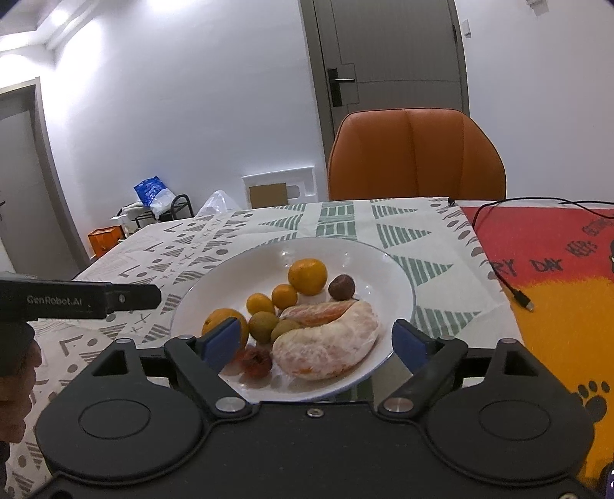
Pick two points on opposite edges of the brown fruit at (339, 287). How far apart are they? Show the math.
True size ≈ 2.4 cm
Edges: (328, 287), (355, 287)
Size in the image = 355 − 328 = 27 px
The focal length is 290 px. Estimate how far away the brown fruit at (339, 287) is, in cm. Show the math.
Distance from the camera = focal length × true size ÷ size in the image = 290 × 2.4 ÷ 27 = 25.8 cm
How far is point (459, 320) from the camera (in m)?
0.219
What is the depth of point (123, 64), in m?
1.419
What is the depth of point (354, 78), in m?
1.381
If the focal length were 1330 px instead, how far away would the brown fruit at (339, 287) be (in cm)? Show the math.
Distance from the camera = focal length × true size ÷ size in the image = 1330 × 2.4 ÷ 27 = 118.2 cm
